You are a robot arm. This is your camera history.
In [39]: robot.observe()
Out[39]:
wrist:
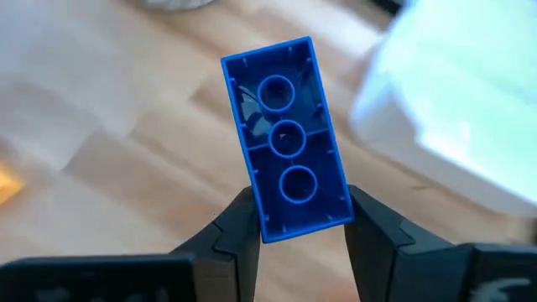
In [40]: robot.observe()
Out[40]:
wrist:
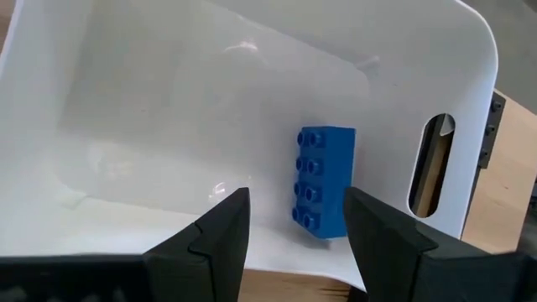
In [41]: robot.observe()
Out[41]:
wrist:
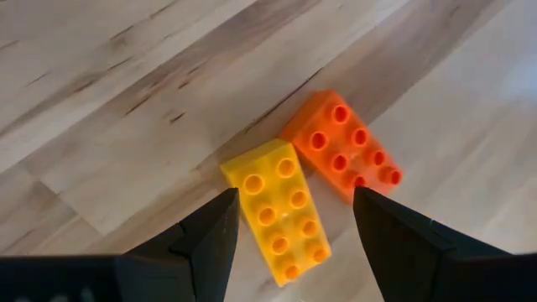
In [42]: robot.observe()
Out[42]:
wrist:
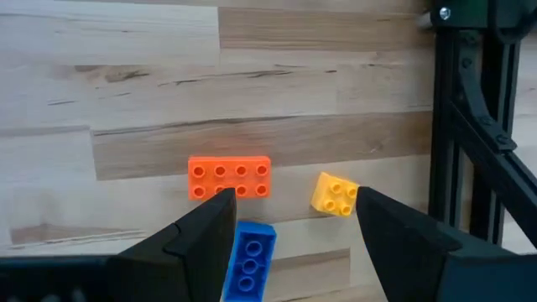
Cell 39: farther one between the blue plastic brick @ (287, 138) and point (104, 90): point (104, 90)
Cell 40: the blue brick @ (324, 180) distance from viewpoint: 16.2 cm
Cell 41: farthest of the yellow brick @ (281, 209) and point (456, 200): point (456, 200)
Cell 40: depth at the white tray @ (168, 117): 16.1 cm
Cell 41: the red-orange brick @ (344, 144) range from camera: 13.3 cm
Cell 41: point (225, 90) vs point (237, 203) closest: point (237, 203)
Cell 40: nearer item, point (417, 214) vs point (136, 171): point (136, 171)
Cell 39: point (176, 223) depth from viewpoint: 19.8 cm
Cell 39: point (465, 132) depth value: 26.7 cm
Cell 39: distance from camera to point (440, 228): 23.9 cm
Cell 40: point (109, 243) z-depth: 15.2 cm
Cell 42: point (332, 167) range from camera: 25.4 cm
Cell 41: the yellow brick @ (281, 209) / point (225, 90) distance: 6.1 cm
